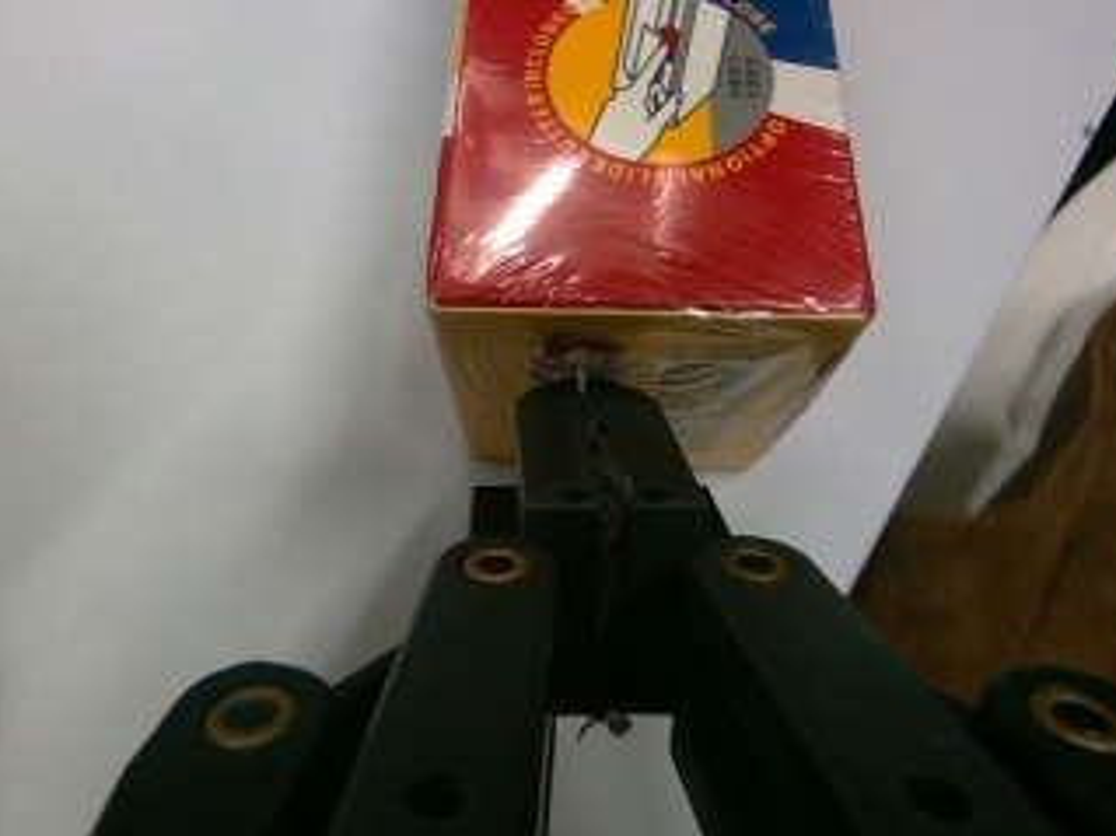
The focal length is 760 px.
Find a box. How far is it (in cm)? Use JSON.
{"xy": [645, 243], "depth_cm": 9.6}
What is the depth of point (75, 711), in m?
0.123
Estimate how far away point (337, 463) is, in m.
0.138
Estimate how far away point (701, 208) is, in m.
0.098
